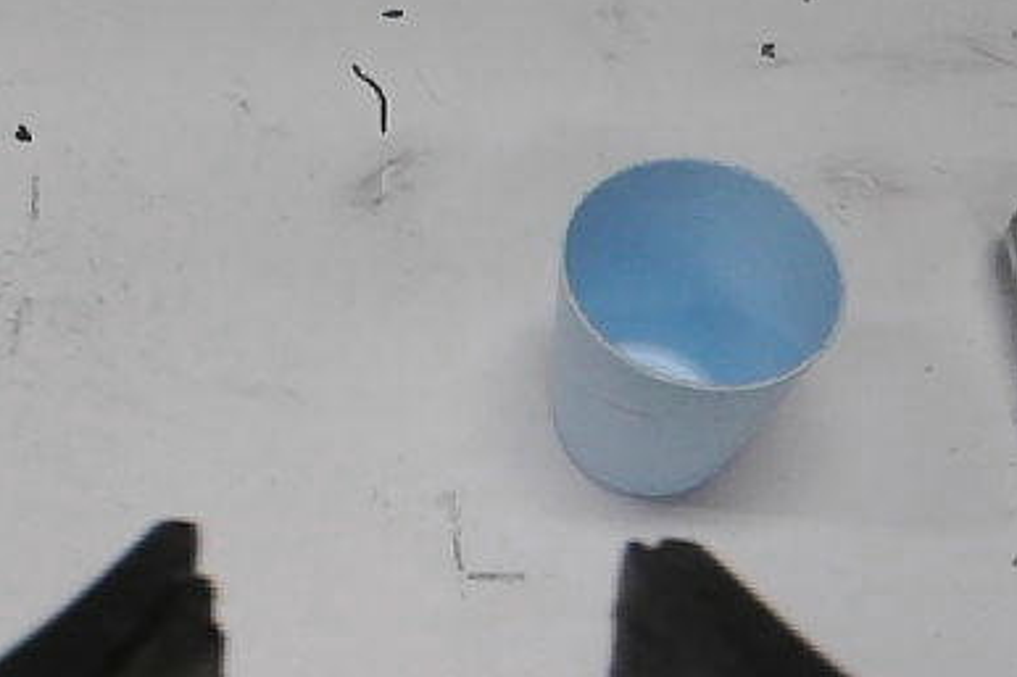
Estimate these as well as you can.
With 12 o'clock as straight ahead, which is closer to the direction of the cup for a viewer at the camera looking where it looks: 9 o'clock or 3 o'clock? 3 o'clock
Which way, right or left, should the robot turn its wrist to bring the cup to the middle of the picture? right
